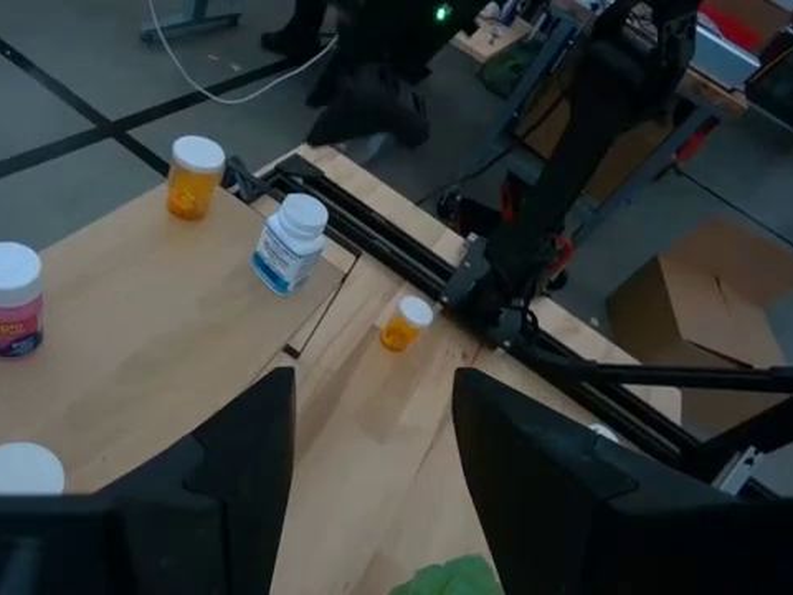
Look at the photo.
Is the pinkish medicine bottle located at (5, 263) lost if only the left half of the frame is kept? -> no
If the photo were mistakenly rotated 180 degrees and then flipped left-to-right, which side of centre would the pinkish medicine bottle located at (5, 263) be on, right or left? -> left
